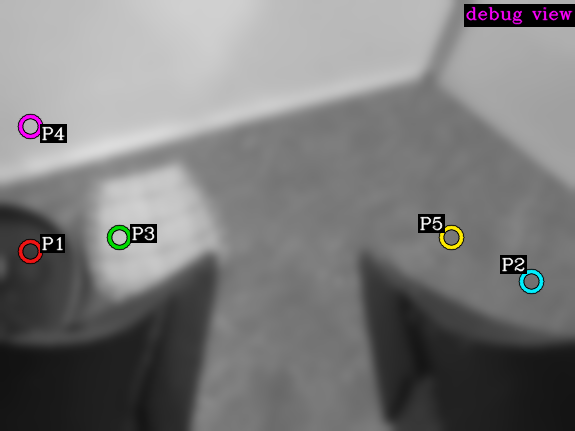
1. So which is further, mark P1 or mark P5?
mark P5
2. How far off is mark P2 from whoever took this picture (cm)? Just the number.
50.5
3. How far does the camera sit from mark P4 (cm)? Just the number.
50.7
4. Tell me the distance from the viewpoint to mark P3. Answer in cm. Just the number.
46.2
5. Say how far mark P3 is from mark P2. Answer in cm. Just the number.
57.9
